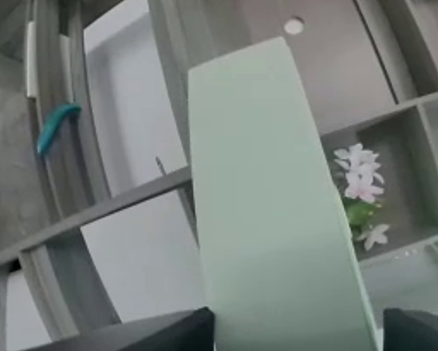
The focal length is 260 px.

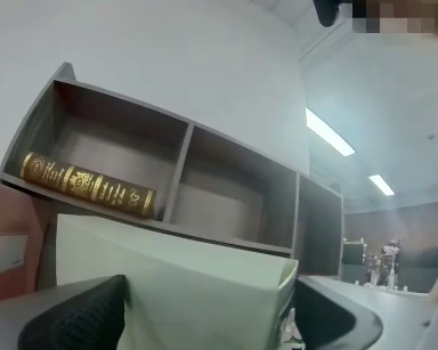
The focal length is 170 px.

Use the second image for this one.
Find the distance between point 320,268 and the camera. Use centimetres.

50.2 cm

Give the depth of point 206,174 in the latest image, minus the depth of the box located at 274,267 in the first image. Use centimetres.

39.3 cm

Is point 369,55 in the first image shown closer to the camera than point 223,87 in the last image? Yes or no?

Yes

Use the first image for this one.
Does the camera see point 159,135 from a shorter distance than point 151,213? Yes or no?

No

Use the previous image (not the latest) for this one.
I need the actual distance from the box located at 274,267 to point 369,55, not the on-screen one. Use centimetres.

61.5 cm

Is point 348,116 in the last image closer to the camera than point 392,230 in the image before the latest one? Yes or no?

No

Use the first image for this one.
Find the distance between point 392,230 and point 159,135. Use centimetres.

64.7 cm

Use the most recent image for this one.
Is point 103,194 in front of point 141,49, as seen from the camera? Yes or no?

Yes

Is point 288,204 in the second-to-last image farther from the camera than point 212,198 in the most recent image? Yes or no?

No

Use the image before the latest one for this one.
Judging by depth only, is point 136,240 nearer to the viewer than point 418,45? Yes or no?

Yes

